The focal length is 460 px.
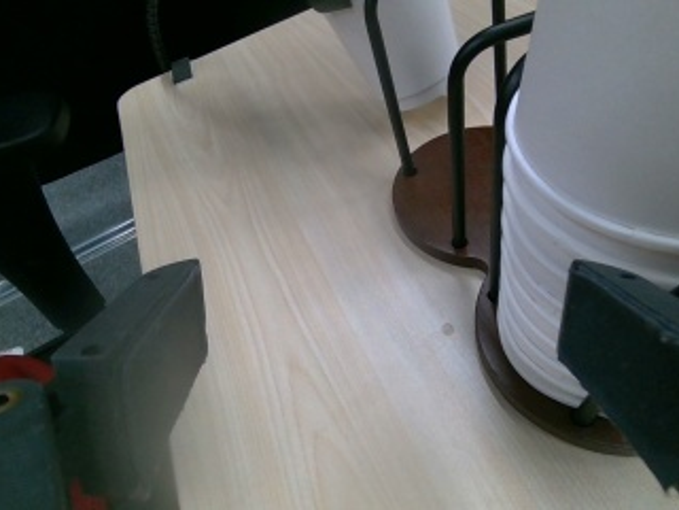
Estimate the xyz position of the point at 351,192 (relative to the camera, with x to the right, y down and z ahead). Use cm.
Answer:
(0.8, -4.2, 31.0)

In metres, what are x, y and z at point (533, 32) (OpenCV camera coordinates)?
(0.046, -0.053, 0.109)

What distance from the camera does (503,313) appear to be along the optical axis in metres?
0.194

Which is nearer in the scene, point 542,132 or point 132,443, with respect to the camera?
point 132,443

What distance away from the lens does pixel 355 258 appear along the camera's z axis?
27.5 cm

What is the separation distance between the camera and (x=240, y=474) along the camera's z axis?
0.702ft

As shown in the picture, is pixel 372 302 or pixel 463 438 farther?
pixel 372 302

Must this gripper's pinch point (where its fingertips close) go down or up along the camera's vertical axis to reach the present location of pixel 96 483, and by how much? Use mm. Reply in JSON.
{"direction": "down", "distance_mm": 26}

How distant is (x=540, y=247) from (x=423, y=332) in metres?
0.112

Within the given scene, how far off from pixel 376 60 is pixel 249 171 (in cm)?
15.1

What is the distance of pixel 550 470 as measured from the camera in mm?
187

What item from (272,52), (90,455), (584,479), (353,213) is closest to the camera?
(90,455)

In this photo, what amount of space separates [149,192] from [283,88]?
0.149m

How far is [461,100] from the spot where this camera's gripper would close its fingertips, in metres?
0.099

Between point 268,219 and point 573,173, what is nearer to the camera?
point 573,173

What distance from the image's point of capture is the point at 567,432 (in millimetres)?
183

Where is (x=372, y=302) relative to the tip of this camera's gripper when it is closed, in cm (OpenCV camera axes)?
(0.9, 2.0, 14.1)

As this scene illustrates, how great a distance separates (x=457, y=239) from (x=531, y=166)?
0.123 metres

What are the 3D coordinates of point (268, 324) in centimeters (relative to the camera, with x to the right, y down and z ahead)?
(-4.0, 3.9, 26.1)

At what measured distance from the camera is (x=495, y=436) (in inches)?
7.83

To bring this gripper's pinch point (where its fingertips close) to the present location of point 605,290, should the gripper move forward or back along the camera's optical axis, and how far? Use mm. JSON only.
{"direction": "back", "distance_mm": 31}

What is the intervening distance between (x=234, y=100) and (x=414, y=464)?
0.343 meters

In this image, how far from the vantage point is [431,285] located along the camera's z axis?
0.251 meters

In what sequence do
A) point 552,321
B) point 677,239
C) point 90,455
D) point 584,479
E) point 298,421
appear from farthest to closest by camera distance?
1. point 298,421
2. point 584,479
3. point 552,321
4. point 677,239
5. point 90,455

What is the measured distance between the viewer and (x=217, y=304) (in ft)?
0.911

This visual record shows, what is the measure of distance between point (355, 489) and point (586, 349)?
0.474 ft

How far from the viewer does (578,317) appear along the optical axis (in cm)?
9.0
